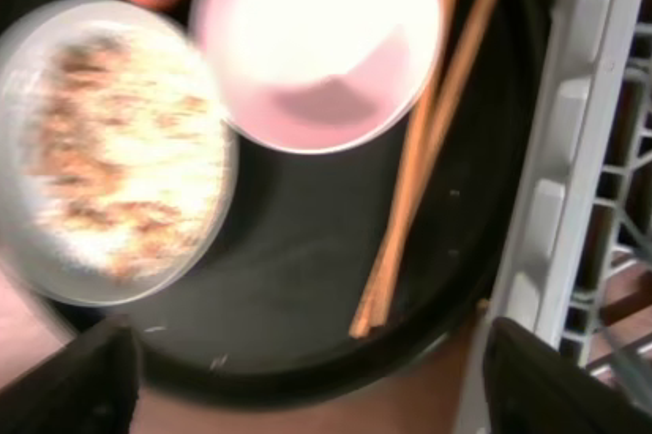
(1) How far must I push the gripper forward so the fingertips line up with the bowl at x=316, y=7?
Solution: I'd say 229 mm.
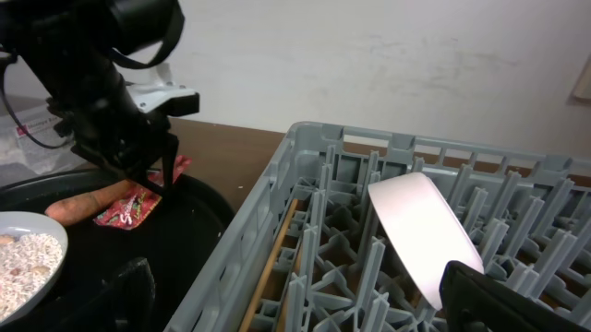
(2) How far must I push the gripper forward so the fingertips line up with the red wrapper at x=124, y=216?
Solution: I'd say 230 mm.
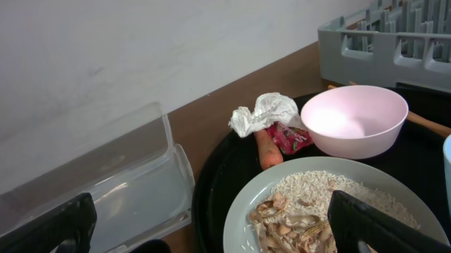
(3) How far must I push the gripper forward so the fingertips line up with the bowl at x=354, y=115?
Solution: I'd say 250 mm.
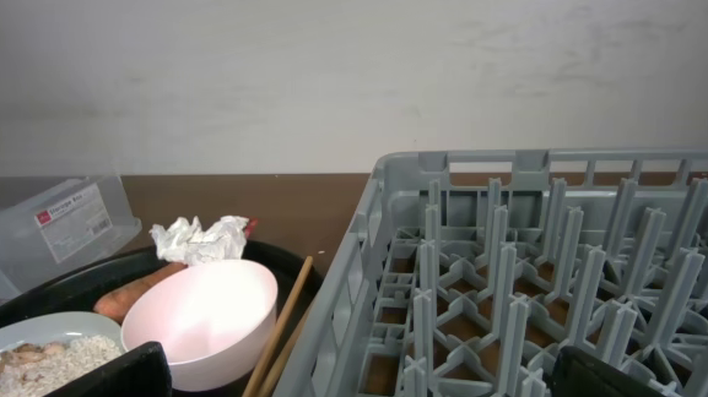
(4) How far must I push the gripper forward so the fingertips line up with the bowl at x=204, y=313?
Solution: I'd say 217 mm.
